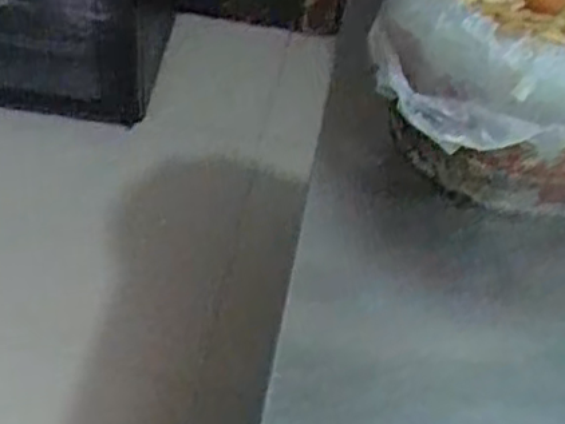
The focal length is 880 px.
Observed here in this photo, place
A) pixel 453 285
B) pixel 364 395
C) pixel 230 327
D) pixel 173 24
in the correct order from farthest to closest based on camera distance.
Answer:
pixel 173 24 > pixel 230 327 > pixel 453 285 > pixel 364 395

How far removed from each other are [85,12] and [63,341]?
2.261 ft

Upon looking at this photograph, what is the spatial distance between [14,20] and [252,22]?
563 mm

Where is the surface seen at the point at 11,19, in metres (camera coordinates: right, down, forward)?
(-0.580, -0.413, 1.817)

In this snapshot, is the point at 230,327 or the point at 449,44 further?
the point at 230,327

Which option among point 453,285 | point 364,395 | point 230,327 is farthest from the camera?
point 230,327

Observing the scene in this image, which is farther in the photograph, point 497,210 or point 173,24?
point 173,24

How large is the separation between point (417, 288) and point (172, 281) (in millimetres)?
1158

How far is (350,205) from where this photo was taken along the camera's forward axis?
715 millimetres

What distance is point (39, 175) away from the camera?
1.894m

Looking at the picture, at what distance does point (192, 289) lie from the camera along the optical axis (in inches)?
69.93

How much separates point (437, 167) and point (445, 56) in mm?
141

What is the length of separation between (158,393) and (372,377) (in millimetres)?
1125

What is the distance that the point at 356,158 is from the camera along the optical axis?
2.430ft

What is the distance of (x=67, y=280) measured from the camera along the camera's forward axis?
1.827m

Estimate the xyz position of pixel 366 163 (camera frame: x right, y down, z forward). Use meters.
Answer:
(0.069, -0.041, 0.737)

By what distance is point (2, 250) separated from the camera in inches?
73.24

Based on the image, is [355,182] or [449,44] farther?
[355,182]

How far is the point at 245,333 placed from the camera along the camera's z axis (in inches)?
67.26

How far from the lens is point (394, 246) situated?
0.700m

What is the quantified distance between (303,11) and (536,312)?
4.919 ft

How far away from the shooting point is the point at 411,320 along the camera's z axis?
662 mm

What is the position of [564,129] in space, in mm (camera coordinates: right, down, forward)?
(185, -56, 597)
